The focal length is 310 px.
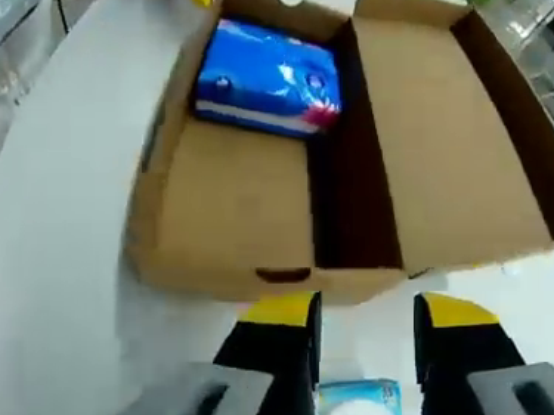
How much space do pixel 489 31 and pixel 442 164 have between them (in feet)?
0.671

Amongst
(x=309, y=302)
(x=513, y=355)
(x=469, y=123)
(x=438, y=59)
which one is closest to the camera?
(x=513, y=355)

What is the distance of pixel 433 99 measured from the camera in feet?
0.782

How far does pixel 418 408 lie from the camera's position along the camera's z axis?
0.219 m

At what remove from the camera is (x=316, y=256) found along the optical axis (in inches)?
10.40

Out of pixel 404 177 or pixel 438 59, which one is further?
pixel 438 59

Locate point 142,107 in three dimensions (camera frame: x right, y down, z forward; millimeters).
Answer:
(-137, -90, 276)

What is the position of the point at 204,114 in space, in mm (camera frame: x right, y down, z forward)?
(-72, -84, 282)

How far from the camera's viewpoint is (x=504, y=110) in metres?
0.234

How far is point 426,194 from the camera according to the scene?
0.195m

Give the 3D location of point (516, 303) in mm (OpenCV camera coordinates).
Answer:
(292, 141, 301)

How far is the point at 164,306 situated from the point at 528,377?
0.715ft

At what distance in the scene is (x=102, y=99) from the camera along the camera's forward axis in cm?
26.4

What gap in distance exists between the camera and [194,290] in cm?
20.8

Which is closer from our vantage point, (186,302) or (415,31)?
(186,302)

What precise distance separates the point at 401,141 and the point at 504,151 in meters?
0.100

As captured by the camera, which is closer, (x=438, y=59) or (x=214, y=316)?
(x=214, y=316)

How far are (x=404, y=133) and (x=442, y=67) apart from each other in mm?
118

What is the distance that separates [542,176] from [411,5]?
9.63 inches

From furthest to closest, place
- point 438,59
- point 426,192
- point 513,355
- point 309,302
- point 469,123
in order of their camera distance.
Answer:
point 438,59 → point 469,123 → point 426,192 → point 309,302 → point 513,355

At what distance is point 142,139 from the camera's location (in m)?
0.263

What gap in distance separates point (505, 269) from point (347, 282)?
296 millimetres

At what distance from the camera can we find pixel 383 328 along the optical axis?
0.250 meters
